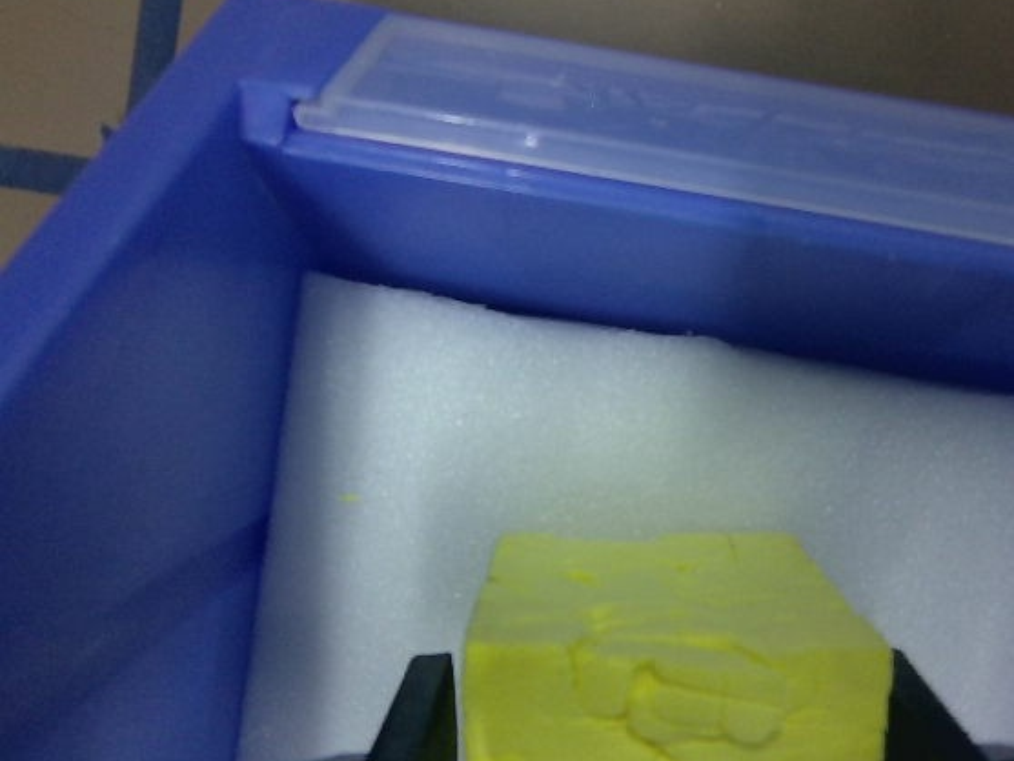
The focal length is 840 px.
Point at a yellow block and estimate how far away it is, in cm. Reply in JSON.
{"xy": [672, 674], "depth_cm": 12.6}
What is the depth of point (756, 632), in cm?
13.5
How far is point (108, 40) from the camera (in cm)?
20.3
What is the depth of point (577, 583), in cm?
15.6
